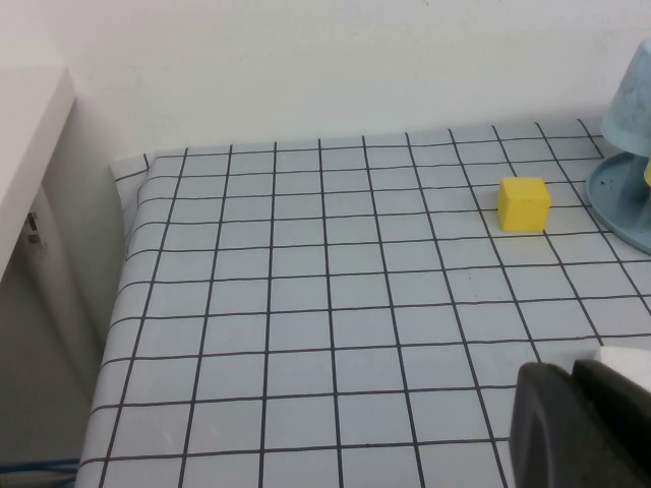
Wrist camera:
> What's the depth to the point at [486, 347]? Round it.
Depth: 48 centimetres.
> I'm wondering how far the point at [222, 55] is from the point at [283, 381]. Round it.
Around 38 centimetres, point to point.
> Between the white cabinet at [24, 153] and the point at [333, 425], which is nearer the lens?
Looks like the point at [333, 425].
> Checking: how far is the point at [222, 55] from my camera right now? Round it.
I'd estimate 67 centimetres.
